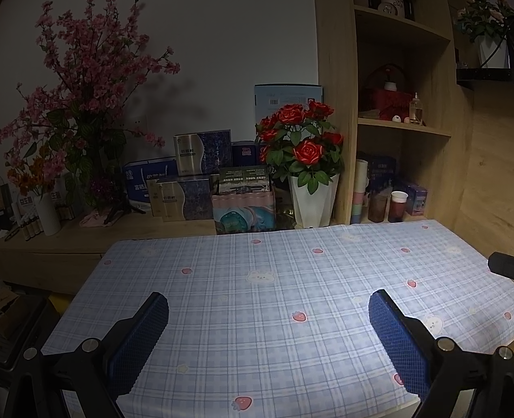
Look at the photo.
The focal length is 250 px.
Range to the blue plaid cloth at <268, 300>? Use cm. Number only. 49.8
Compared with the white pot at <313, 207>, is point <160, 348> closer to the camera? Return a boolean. True
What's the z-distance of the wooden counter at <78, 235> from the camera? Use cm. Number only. 88.0
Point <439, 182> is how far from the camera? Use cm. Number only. 78.5
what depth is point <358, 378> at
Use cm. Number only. 30.0
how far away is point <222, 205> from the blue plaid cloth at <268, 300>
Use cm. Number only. 36.5
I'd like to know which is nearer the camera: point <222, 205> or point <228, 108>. point <222, 205>
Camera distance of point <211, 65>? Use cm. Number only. 92.2
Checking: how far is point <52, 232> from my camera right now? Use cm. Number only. 89.2
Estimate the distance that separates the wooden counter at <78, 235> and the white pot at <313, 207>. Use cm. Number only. 97.3
